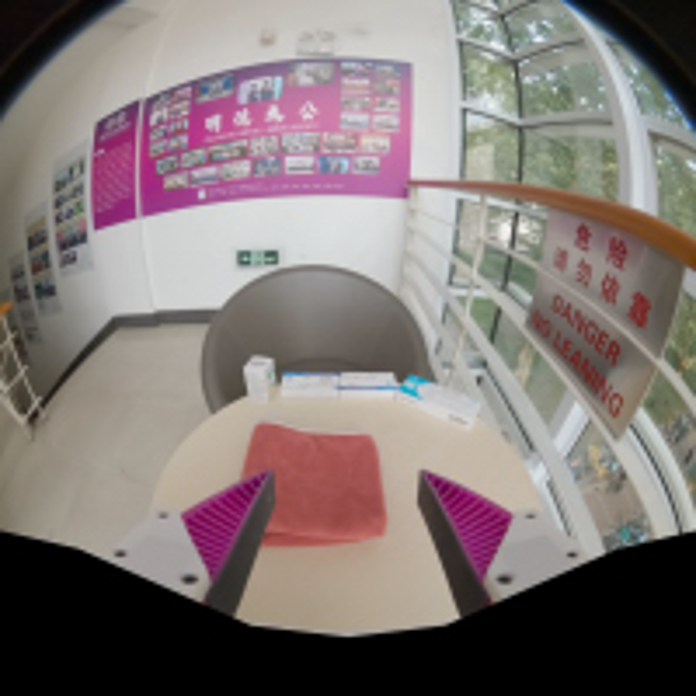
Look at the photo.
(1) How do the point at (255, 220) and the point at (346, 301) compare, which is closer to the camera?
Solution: The point at (346, 301).
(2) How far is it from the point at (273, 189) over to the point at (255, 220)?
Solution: 28 centimeters.
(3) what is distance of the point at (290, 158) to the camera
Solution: 185 centimeters.
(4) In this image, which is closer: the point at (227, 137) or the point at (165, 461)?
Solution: The point at (165, 461).
